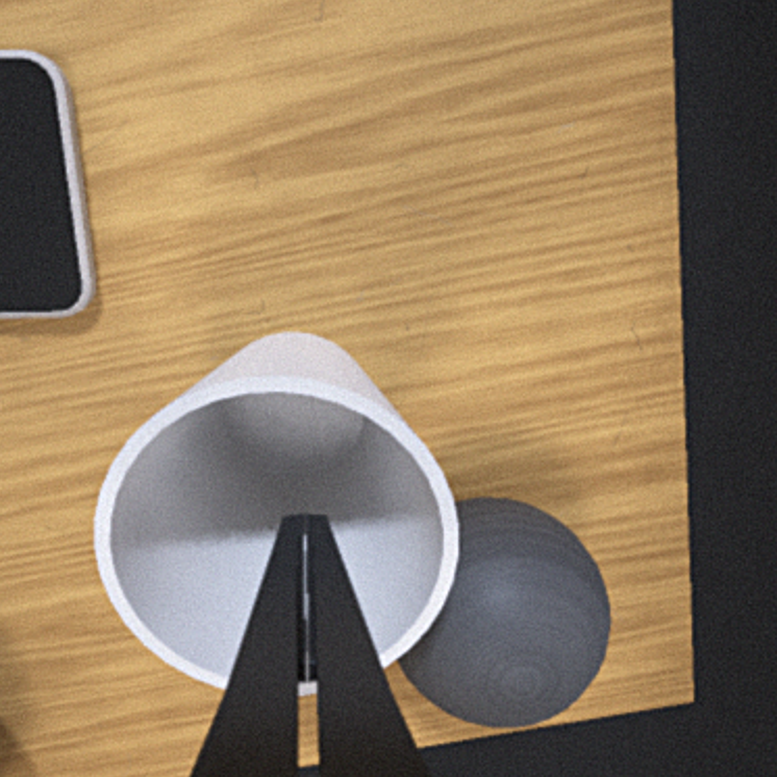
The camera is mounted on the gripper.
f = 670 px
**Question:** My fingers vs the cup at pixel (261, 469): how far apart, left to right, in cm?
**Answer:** Around 1.4 centimetres to the left.

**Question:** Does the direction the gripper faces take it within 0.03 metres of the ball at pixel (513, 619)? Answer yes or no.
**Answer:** No.

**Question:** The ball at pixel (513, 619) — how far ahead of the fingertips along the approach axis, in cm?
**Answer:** That'd be 1.8 centimetres.

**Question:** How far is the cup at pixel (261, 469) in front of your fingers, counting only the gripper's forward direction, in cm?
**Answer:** Approximately 8.0 centimetres.

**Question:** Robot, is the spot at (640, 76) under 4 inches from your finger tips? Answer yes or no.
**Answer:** No.

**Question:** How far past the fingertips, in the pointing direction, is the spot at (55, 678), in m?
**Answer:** Close to 0.074 metres.

